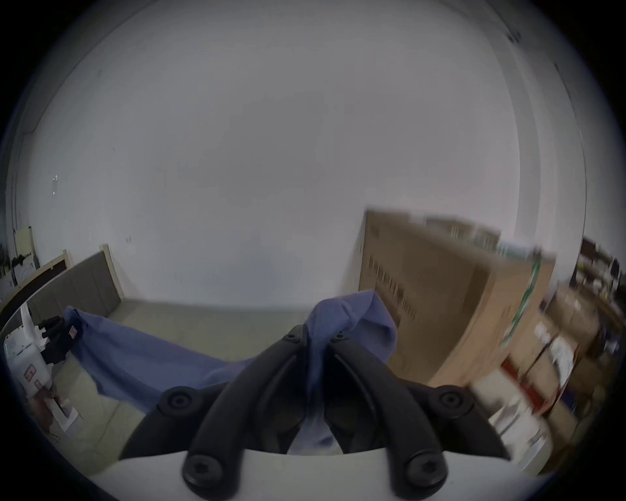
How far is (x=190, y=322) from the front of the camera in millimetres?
715

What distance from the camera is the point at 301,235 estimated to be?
78.6cm

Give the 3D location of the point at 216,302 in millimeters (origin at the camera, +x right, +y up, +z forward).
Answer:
(-500, -269, 858)

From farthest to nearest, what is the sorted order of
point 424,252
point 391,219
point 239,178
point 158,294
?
point 158,294, point 239,178, point 391,219, point 424,252

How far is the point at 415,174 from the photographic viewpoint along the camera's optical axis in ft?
2.410

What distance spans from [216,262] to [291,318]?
43.8 centimetres

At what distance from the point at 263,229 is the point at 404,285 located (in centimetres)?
57.8

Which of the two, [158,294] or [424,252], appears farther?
[158,294]

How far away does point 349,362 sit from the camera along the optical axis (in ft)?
0.230

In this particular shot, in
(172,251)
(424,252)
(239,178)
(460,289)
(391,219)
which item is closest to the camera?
(460,289)

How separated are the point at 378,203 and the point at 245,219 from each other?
575 mm

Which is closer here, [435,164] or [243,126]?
[243,126]

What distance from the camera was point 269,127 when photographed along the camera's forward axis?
623 mm

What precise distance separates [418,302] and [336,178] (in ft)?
1.821

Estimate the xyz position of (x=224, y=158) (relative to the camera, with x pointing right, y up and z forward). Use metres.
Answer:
(-0.364, 0.380, 0.644)

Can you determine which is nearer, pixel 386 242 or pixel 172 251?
pixel 386 242

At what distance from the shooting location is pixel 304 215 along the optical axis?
2.489 ft

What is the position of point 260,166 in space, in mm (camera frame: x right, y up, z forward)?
(-209, 338, 674)

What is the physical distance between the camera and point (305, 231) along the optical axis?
78.2 cm

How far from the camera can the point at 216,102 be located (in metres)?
0.553

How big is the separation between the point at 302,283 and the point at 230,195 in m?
0.510

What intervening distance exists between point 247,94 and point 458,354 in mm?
1082

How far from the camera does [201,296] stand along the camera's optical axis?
33.07 inches
